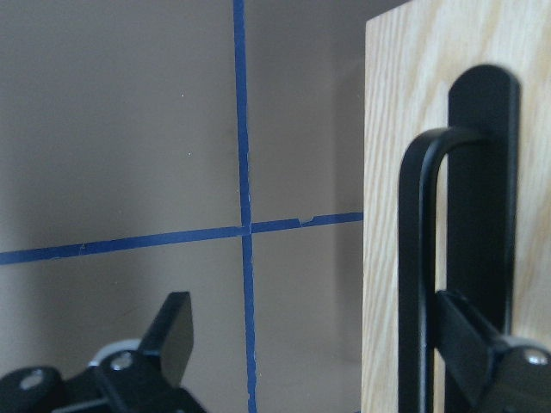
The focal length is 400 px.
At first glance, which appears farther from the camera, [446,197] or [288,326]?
[288,326]

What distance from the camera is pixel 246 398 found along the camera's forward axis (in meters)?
0.410

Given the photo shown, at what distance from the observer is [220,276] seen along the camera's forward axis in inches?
14.89

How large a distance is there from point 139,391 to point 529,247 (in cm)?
14.4

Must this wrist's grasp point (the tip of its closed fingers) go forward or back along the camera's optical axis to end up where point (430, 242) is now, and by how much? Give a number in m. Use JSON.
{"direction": "back", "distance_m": 0.021}

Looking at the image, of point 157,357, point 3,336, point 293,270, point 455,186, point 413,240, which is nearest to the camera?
point 157,357

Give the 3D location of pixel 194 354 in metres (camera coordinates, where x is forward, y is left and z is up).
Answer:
(0.382, 0.084, -0.142)

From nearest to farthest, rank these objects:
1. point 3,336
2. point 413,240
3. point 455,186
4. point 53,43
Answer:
point 413,240 < point 455,186 < point 53,43 < point 3,336

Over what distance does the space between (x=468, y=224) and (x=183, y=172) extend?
0.246 meters

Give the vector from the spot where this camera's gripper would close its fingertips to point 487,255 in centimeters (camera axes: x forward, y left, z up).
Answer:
(0.4, -7.2, 1.8)

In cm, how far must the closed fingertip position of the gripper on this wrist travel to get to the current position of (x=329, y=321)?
28.8

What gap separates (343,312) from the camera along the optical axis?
436 millimetres

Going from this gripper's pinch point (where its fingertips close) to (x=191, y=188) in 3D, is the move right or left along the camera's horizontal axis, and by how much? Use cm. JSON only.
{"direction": "left", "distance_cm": 9.1}

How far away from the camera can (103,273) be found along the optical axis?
0.340 meters

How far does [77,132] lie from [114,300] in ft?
0.473

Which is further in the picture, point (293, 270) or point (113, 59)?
point (293, 270)

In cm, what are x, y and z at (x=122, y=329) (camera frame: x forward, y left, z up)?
(35.3, 14.0, -11.0)

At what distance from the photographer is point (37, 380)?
3.63 inches

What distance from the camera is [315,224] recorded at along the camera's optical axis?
405 millimetres

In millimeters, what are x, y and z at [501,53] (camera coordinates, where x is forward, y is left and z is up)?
(161, -88, 61)

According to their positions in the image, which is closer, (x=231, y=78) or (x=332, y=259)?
(x=231, y=78)

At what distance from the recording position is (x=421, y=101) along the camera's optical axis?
0.653ft

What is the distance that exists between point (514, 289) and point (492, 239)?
0.021 m

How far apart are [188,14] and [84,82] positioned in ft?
0.328

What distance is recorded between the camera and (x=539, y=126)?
0.150 m

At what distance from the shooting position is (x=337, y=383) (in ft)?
1.473

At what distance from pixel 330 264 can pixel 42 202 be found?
0.267 metres
